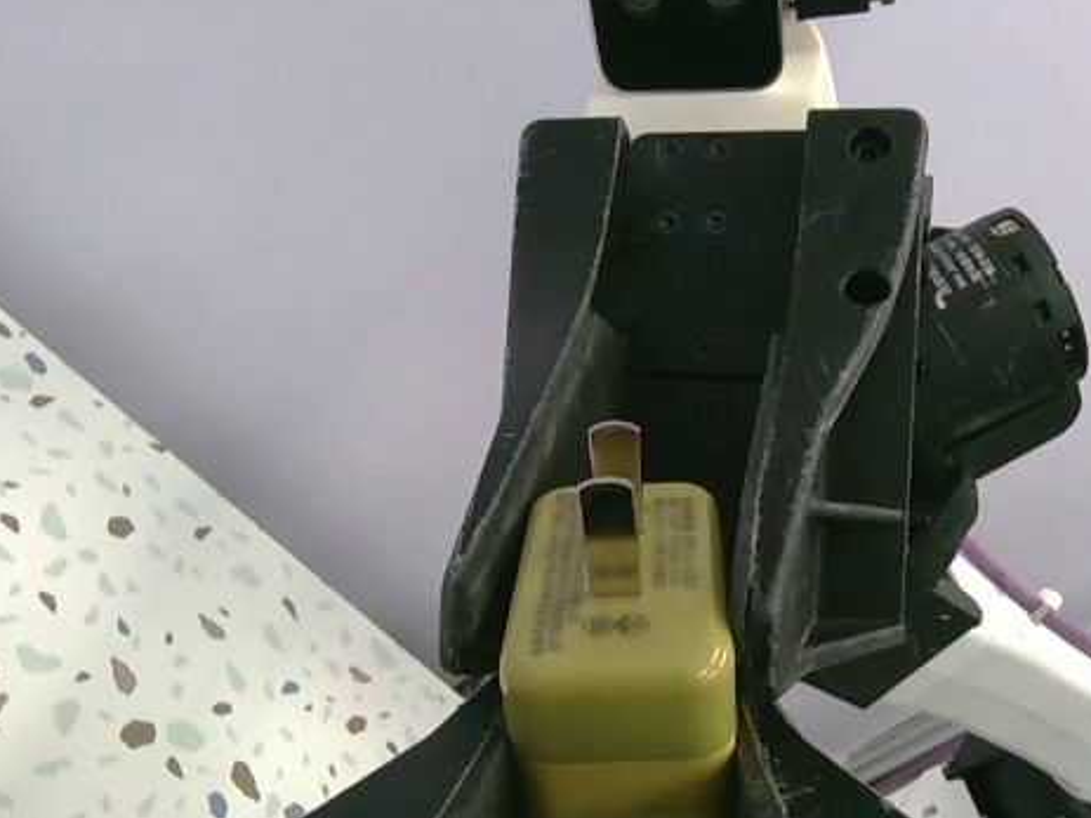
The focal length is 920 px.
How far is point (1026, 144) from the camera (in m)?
0.580
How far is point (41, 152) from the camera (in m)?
0.552
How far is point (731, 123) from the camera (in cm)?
20.0
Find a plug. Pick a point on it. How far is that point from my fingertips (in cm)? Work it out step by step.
Where the fingertips would meet: pixel (633, 676), depth ≈ 14.8 cm
Plug: pixel (618, 684), depth ≈ 10.1 cm
Ahead = object depth − fingertip depth = 10.1 − 14.8 = -4.7 cm
Right of the fingertips ≈ 0.1 cm
Down from the fingertips ≈ -0.7 cm
Total distance = √(ahead² + right² + down²) = √((-4.7)² + 0.1² + (-0.7)²) = 4.8 cm
